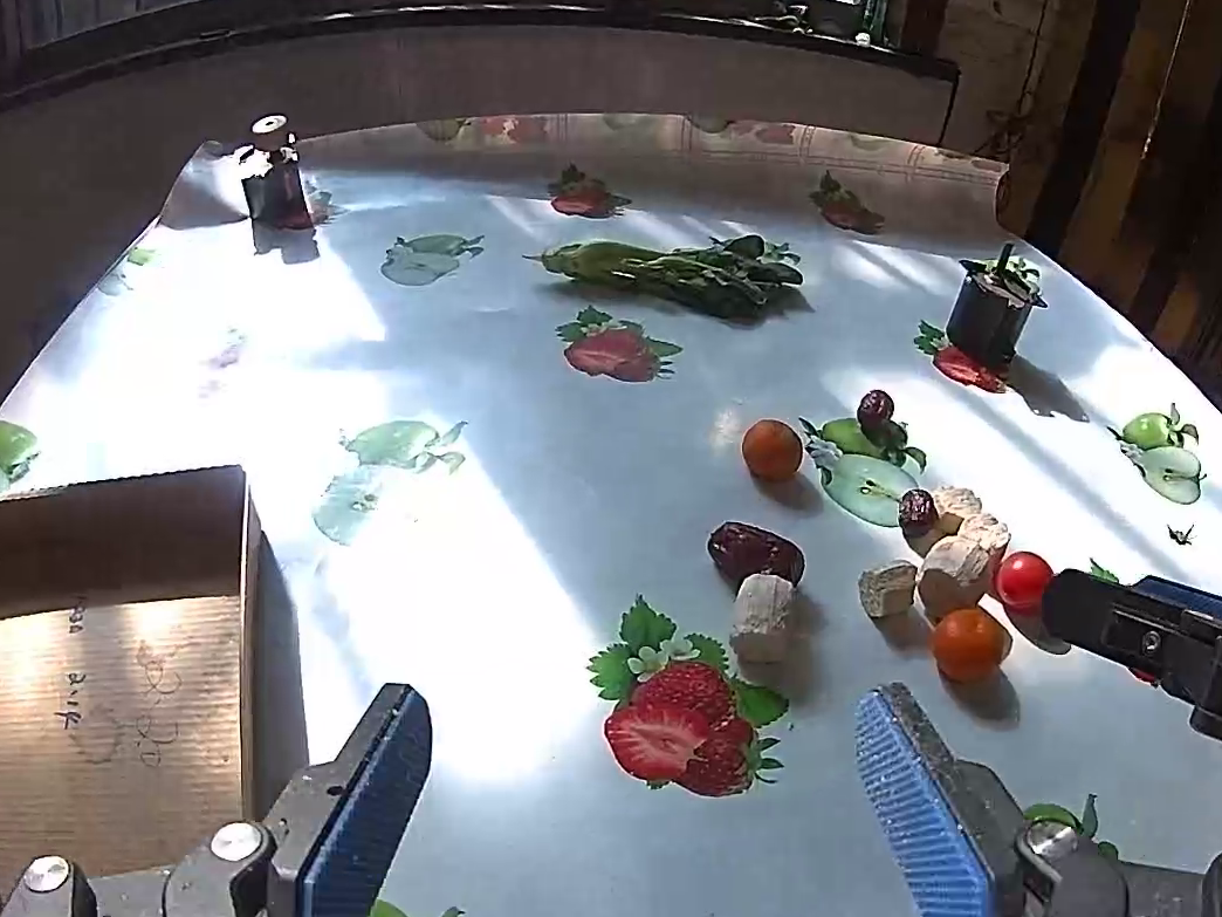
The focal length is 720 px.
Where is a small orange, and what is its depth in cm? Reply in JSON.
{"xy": [970, 644], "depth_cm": 28.6}
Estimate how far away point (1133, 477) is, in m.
0.425
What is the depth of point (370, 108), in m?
1.097
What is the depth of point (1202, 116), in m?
0.961
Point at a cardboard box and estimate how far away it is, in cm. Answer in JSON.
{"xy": [79, 655], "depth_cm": 24.2}
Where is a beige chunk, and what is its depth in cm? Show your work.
Pixel: (762, 608)
Edges: (755, 662), (767, 573)
Apparent size = √((767 − 755)² + (662 − 573)²) = 90 px
Real size ≈ 3.7 cm
Distance from the camera = focal length × real size / apparent size = 720 × 3.7 / 90 = 29.6 cm
